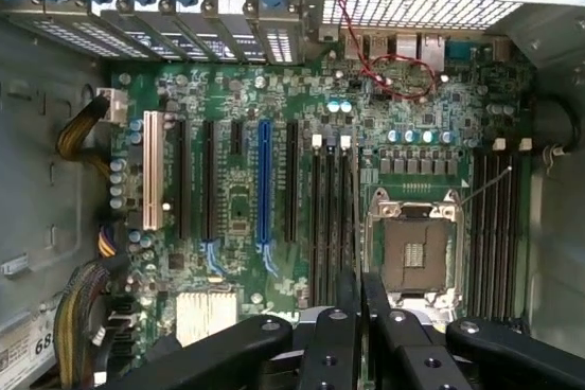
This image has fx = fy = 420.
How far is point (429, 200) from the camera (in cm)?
32.5
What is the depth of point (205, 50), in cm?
27.6
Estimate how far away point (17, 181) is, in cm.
22.6
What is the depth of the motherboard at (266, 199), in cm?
32.5
